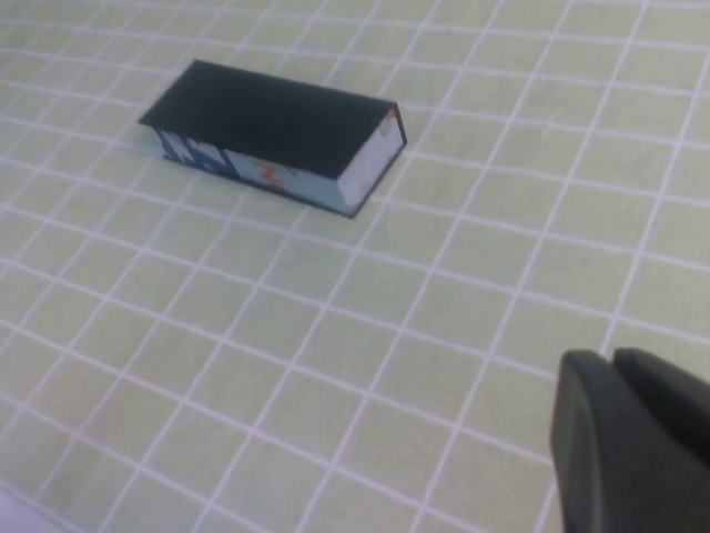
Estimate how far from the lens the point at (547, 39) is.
It's roughly 19.3 in from the lens.
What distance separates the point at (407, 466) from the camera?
About 13.1 in.
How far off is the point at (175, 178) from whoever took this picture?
It's roughly 20.5 in from the lens.
